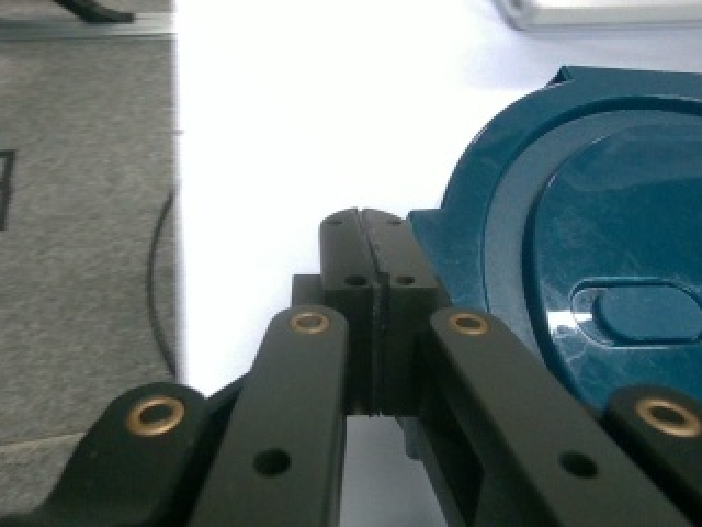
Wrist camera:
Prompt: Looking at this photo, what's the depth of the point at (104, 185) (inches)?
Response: 38.5 in

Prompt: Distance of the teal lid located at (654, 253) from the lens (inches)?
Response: 4.5 in

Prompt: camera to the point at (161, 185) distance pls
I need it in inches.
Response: 39.3 in

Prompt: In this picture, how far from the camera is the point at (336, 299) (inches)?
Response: 3.4 in

